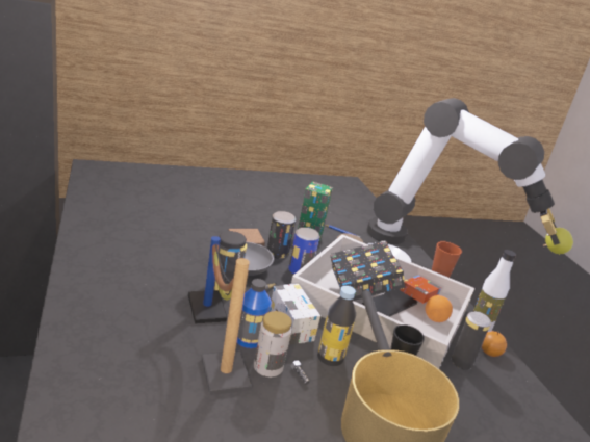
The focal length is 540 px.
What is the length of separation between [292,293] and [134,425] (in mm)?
453

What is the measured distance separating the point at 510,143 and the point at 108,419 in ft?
3.86

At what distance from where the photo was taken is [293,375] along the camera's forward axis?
1122 mm

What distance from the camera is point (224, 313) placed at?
124.4 cm

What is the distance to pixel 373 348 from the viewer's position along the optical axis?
1.24 meters

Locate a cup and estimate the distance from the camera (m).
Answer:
[445, 258], 1.507 m

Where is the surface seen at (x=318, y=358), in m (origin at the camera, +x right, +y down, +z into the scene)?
(0.053, 0.303, 1.181)

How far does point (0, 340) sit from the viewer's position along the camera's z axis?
7.080ft

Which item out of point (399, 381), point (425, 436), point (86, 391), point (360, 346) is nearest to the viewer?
point (425, 436)

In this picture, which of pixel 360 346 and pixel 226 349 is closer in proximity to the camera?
pixel 226 349

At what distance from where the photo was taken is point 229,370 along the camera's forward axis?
3.529 feet

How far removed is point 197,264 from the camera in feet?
4.71

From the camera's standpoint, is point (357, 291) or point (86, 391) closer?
point (86, 391)

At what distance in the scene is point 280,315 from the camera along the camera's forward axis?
42.72 inches

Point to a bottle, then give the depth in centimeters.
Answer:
(495, 288), 131.0 centimeters

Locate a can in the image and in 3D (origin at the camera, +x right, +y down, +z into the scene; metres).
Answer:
[303, 249], at (0.023, 0.075, 1.426)

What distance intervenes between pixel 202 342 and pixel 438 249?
727 millimetres

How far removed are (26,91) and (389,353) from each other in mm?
1423

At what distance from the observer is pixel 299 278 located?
1.32m

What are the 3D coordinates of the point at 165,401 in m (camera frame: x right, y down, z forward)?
(-0.238, 0.335, 1.007)
